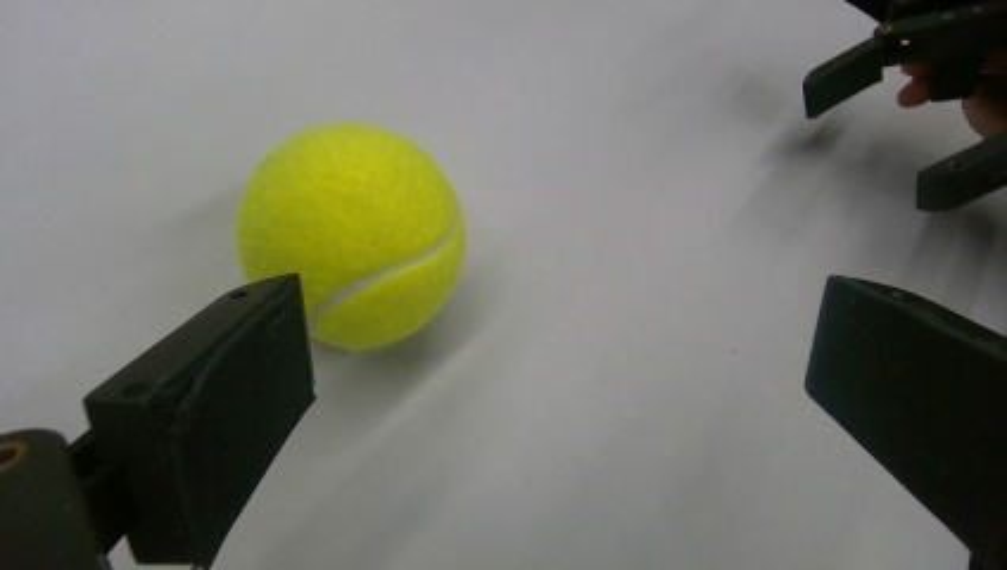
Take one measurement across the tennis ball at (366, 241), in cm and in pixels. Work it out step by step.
Actual size ≈ 6.2 cm
Edge pixels: (268, 154), (440, 307)
Size in the image = √((440 - 268)² + (307 - 154)²) = 230 px
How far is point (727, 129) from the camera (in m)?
0.288
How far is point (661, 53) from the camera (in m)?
0.307
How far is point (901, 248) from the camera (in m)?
0.275
